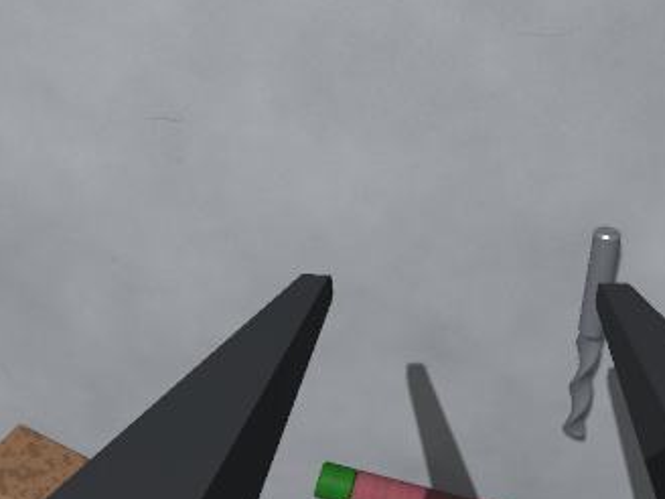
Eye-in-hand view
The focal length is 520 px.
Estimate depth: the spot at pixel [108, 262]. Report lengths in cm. It's about 19 centimeters away.
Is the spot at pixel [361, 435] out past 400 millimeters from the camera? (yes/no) No
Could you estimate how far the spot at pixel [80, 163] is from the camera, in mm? Approximately 173 millimeters.
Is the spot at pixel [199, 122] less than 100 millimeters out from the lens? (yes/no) No
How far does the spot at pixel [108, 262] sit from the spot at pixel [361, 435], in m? They're about 0.11 meters apart.
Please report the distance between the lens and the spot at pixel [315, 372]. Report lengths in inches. Roughly 8 inches.
